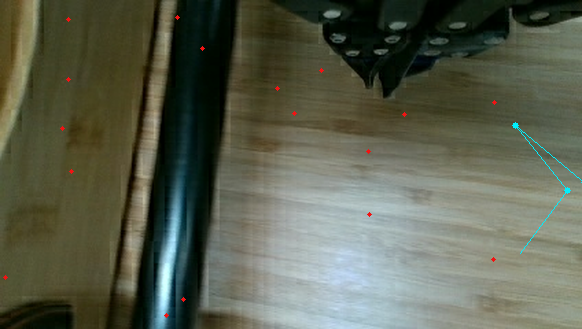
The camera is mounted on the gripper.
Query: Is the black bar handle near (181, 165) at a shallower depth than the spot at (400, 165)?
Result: Yes.
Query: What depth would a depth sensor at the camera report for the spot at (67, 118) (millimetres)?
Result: Around 160 mm.
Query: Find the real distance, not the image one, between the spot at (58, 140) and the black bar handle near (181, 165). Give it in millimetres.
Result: Around 52 mm.
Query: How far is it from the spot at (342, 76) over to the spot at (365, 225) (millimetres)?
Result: Around 75 mm.
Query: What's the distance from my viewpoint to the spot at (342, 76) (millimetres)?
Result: Around 213 mm.
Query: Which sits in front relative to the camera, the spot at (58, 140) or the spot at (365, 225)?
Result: The spot at (58, 140).
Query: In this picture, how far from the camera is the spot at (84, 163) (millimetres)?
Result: Around 172 mm.
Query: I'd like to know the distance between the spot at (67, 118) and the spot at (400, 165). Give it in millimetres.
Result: Around 145 mm.
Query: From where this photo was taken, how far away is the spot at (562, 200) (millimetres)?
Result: Around 196 mm.
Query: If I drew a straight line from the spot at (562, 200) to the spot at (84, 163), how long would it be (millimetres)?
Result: Around 210 mm.
